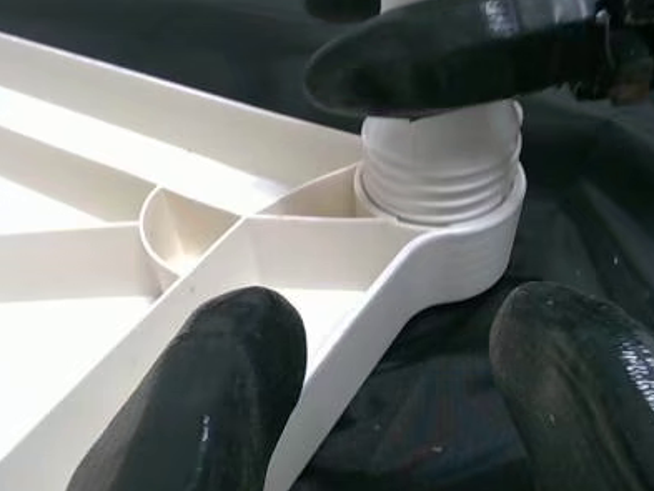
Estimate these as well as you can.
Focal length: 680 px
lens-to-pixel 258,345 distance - 3 inches
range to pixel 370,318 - 7 inches
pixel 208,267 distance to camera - 8 inches
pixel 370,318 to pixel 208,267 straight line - 2 inches
